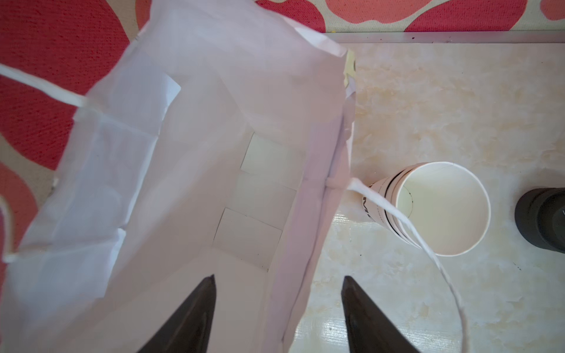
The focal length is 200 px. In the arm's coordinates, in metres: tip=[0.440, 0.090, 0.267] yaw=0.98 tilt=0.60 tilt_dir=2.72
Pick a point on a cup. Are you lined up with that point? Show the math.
Cup: at (440, 195)
Going straight down, the gripper lands at: (291, 223)
Gap right in the picture ≈ 0.183 m
Gap up in the picture ≈ 0.042 m
Picture right, in the arm's axes = (cos(yaw), sin(yaw)) = (cos(0.98), sin(0.98)) = (0.557, 0.830)
Picture up, in the arm's axes = (-sin(yaw), cos(yaw)) = (-0.830, 0.557)
Move = gap right × picture right + gap up × picture up = 0.183 × (0.557, 0.830) + 0.042 × (-0.830, 0.557) = (0.067, 0.175) m
New position = tip + move = (0.440, 0.090) + (0.067, 0.175) = (0.507, 0.265) m
Length of the move = √(0.067² + 0.175²) = 0.187 m
Lined up (within 0.02 m)? 0.187 ≥ 0.02, so no
